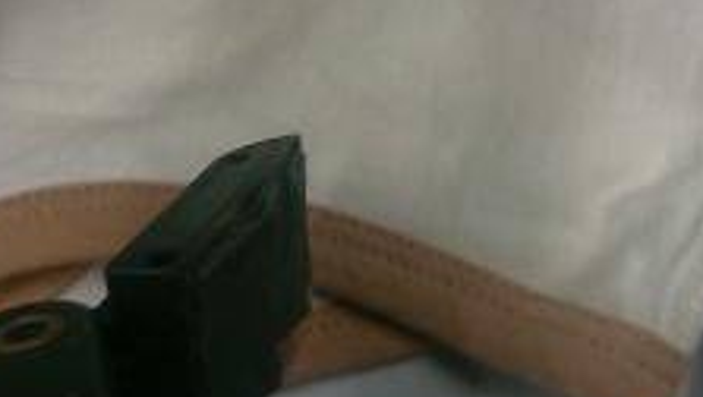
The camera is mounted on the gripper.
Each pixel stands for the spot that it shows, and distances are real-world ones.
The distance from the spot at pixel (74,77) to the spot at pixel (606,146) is 9.9cm.
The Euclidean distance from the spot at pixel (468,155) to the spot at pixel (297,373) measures 4.3cm.
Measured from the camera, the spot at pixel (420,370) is 10.3cm away.
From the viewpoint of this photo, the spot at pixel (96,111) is 13.4cm away.
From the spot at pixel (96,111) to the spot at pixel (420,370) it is 7.6cm.
